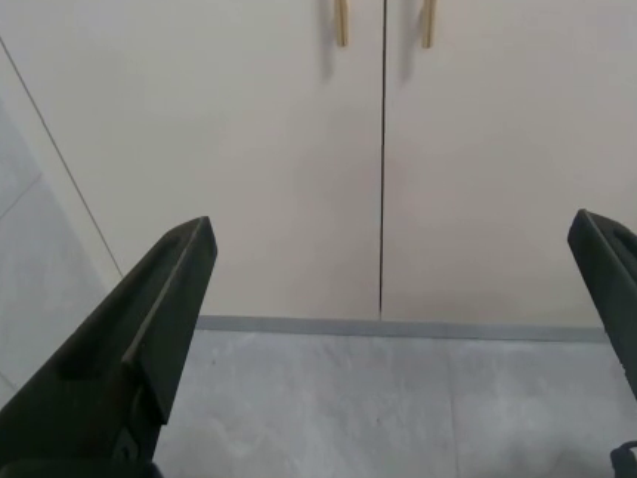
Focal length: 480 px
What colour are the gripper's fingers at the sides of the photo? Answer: Black or very dark
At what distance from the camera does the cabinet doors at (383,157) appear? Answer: 21.6 inches
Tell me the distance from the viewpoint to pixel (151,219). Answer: 25.7 inches
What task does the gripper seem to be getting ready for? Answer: It may be about to open a cupboard, though it isn't touching anything yet.
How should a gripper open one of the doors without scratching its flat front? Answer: Grasp the handle and pull gently
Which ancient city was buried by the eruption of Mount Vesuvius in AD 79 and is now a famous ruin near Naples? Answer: The city was Pompeii.
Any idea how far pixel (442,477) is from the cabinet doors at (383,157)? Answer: 18.2 inches
